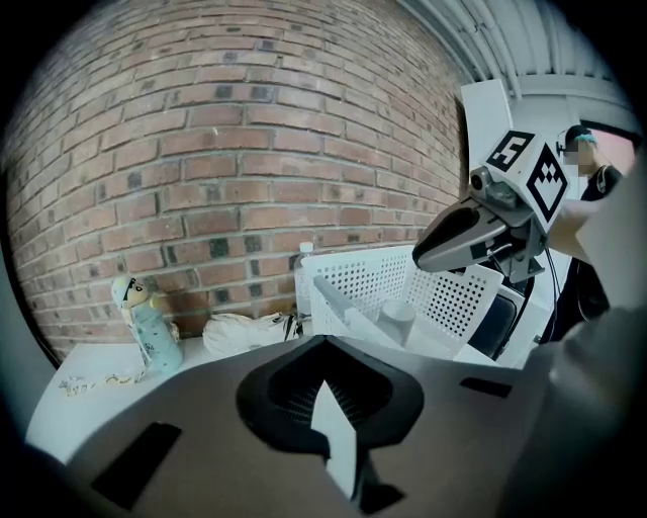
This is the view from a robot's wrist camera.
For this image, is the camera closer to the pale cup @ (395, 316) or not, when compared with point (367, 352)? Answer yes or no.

no

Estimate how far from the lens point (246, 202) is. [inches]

Point (246, 202) sits about 11.7in away.

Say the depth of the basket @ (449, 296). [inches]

I'd estimate 12.5in.

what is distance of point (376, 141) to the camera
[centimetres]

About 37.4cm from the camera.

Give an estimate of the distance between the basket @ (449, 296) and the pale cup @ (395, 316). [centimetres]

I'd say 16.7cm.

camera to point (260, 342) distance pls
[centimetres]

Approximately 31.0cm.

